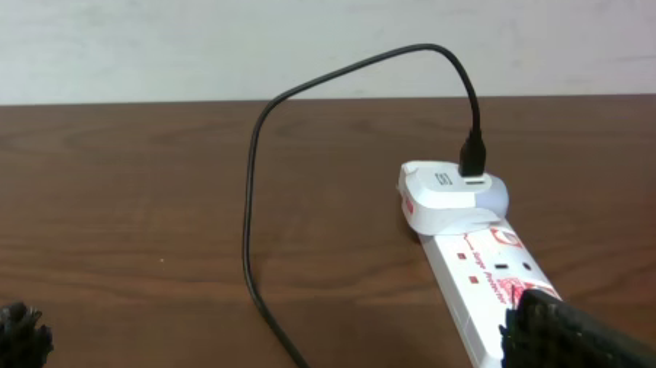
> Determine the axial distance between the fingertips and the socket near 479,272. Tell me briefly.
Estimated 6.8 inches.
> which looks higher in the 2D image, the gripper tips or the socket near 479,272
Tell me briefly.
In the 2D image, the socket near 479,272 appears higher than the gripper tips.
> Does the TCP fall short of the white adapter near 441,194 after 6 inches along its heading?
yes
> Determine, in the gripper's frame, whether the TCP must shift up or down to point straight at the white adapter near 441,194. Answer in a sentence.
Shift down.
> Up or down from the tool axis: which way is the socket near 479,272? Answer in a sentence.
You'd move down.
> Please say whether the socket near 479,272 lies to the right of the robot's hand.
yes
